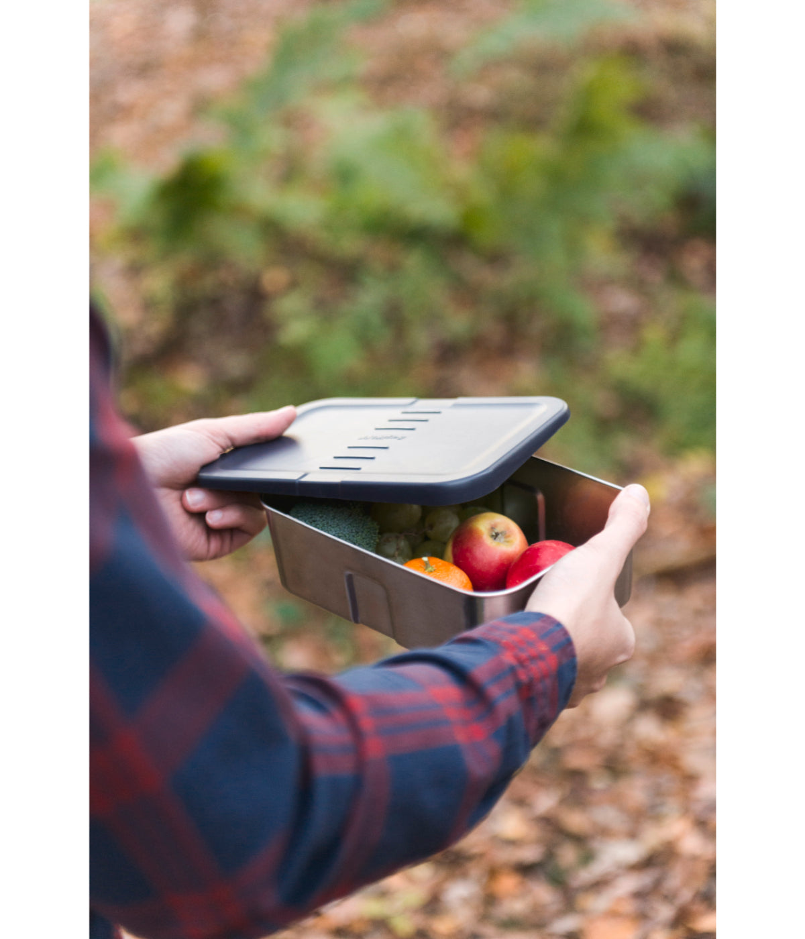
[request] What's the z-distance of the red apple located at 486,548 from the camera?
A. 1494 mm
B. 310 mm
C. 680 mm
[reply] C
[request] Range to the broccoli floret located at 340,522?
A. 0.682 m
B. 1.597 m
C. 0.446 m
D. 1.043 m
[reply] A
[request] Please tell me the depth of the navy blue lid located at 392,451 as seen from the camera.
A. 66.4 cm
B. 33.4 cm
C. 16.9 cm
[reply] A
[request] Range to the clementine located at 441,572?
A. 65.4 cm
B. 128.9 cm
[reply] A
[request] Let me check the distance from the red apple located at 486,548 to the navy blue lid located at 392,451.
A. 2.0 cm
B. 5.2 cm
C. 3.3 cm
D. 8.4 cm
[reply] D
